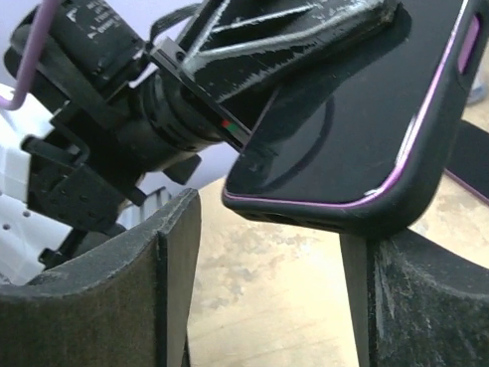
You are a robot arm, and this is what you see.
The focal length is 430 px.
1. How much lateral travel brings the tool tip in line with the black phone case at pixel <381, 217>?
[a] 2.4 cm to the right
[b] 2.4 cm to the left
[a] 2.4 cm to the right
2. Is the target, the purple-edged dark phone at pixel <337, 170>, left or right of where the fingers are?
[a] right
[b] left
[a] right
